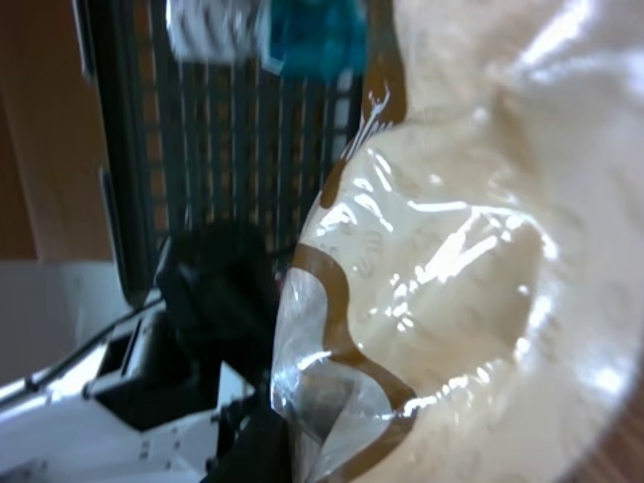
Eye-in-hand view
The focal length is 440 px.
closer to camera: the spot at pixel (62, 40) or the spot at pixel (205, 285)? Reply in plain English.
Looks like the spot at pixel (205, 285).
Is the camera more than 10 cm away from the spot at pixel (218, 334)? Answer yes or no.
yes
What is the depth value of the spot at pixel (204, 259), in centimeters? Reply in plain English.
Roughly 26.8 cm.
